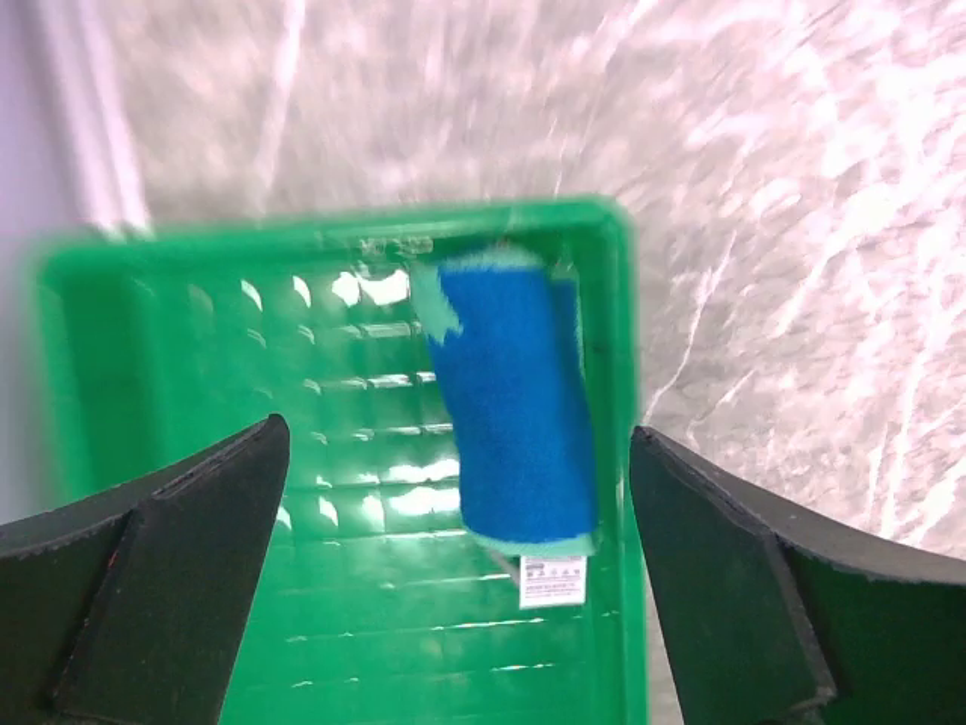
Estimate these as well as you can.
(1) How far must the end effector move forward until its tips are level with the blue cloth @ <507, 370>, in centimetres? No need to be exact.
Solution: 8 cm
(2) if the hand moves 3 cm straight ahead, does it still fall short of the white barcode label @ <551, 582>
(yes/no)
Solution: no
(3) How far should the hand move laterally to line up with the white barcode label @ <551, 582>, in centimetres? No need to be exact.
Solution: right: 4 cm
